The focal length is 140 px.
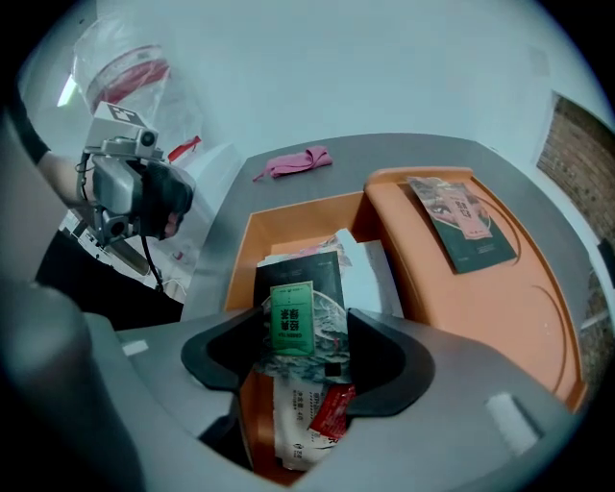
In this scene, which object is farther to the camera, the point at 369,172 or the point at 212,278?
the point at 369,172

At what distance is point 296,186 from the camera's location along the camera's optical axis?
278mm

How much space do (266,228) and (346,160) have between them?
270 mm

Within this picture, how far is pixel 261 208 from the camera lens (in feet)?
0.837

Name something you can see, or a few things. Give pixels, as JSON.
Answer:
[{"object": "lone packet", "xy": [460, 223]}, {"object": "green-label packet", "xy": [293, 303]}]

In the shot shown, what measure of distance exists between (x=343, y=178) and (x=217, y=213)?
0.887ft

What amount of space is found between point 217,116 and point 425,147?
0.690 metres

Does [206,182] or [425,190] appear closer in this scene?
[425,190]

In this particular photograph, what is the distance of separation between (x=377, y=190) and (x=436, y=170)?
7.0cm

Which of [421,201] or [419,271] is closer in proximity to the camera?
[419,271]

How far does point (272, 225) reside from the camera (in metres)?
0.168

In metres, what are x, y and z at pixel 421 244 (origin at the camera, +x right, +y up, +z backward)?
(0.068, -0.003, -0.075)

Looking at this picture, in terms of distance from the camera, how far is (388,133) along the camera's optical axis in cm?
44.8

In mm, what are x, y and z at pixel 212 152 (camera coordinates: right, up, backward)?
(-261, 239, -323)

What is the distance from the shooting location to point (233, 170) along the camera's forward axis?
384mm

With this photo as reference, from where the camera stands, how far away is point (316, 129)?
44.4 centimetres

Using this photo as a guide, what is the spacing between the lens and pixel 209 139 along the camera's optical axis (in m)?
0.415

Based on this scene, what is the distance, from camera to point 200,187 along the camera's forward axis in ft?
0.764
